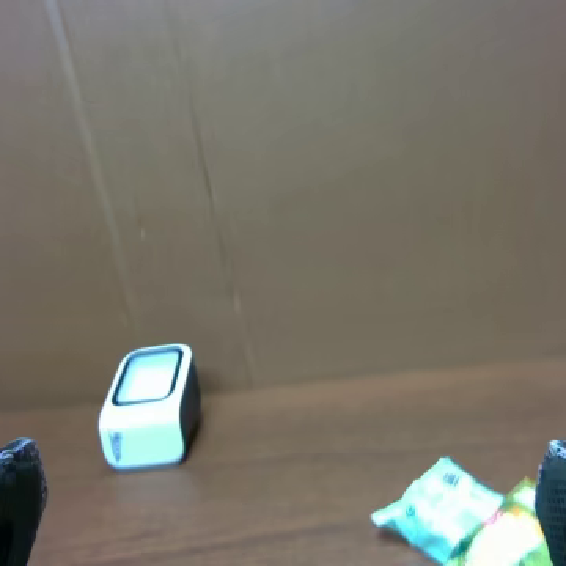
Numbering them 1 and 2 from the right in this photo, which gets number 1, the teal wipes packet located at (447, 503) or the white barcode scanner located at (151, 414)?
The teal wipes packet.
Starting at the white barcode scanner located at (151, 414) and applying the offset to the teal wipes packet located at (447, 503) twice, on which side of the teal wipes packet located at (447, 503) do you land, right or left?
Right.
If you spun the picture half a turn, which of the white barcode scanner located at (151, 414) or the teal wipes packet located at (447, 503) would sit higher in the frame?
The teal wipes packet.
